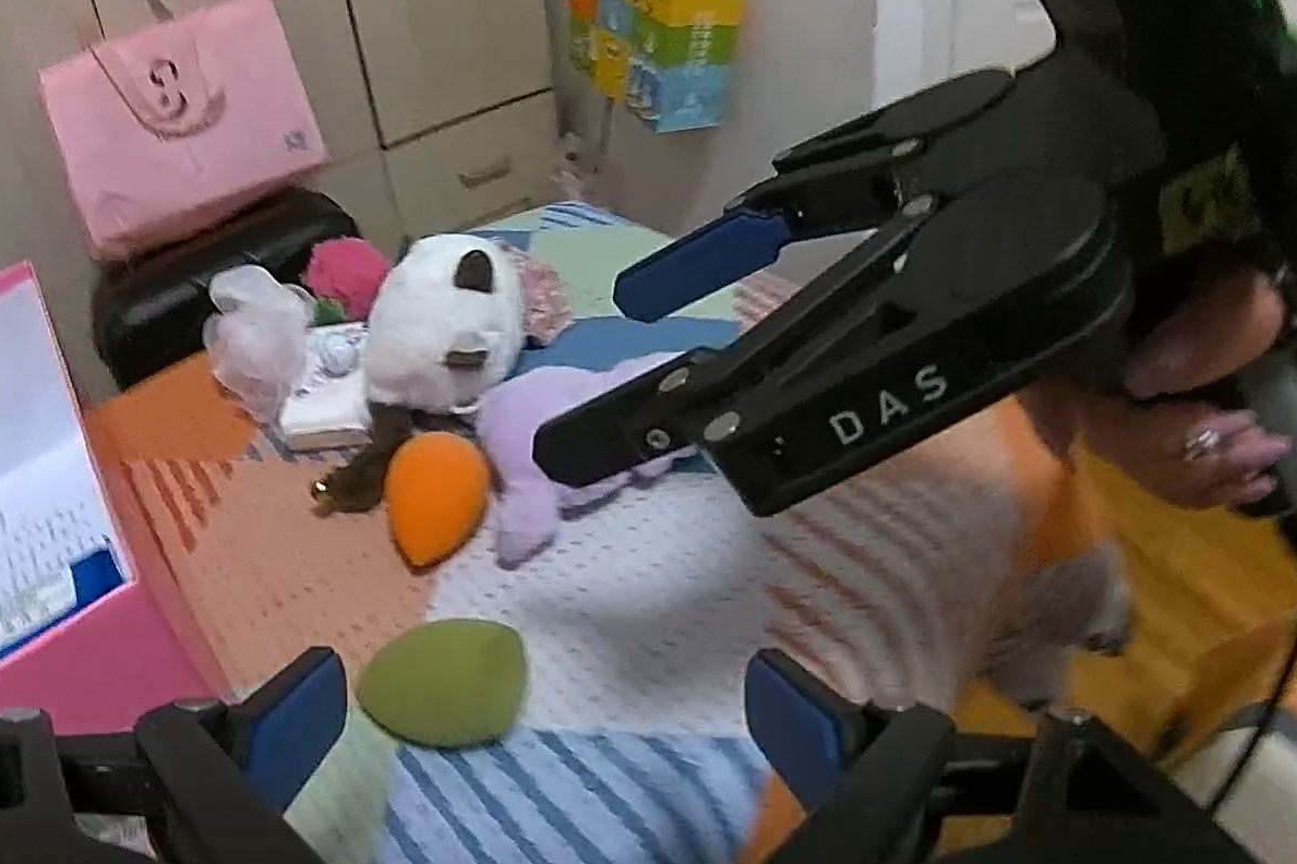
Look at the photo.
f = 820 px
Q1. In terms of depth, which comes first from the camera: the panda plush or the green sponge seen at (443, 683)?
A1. The green sponge.

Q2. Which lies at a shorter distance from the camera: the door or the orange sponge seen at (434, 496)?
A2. The orange sponge.

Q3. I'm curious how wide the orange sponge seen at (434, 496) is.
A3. 4.0cm.

